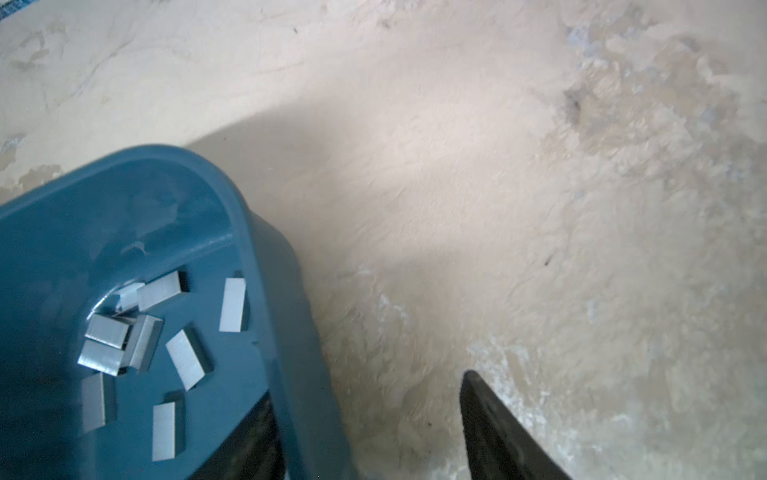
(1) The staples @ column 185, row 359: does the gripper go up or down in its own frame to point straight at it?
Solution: down
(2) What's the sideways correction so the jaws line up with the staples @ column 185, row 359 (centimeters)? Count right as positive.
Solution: -9.8
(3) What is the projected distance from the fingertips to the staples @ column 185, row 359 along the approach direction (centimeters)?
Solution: 3.6
